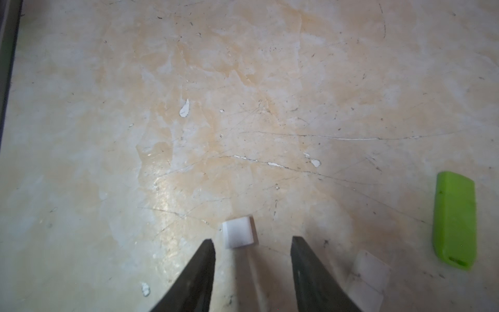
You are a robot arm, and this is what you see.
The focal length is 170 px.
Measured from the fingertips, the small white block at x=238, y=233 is 0.023 meters away.
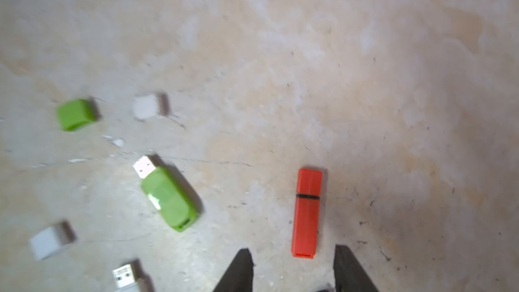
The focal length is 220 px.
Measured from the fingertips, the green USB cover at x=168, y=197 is 0.103 meters away.
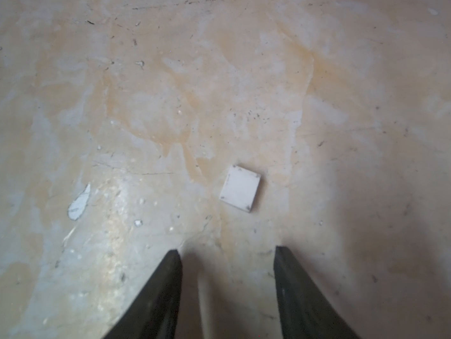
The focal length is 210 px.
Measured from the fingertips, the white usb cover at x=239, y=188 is 0.034 meters away.
